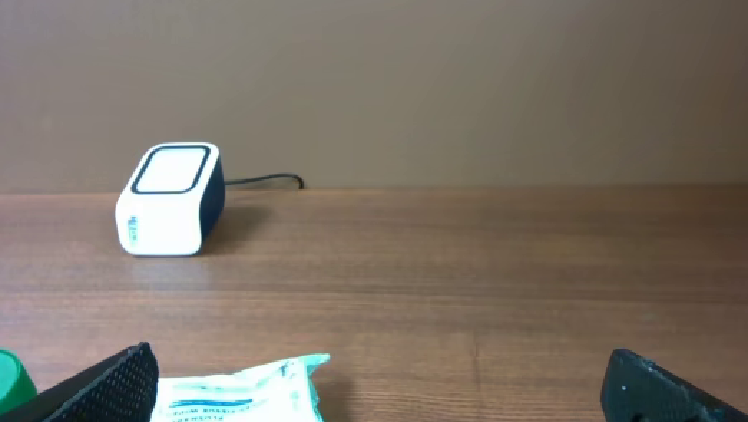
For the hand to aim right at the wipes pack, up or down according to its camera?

Down

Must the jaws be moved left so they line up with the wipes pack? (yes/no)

Yes

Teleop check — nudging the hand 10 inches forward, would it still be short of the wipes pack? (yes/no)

No

